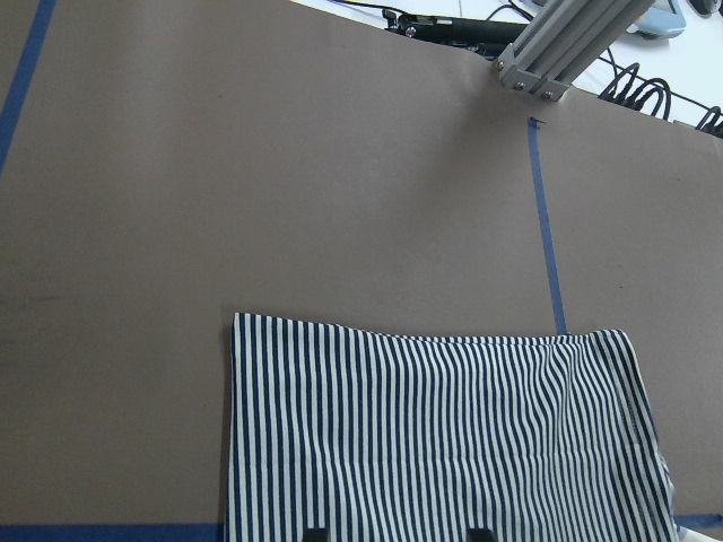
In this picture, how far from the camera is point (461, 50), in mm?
494 millimeters

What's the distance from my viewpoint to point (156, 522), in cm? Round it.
27 centimeters

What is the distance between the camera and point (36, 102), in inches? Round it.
13 inches

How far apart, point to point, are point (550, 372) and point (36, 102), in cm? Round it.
40 centimeters

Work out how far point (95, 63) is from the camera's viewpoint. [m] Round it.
0.35 meters

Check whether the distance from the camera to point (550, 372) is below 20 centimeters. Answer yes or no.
no

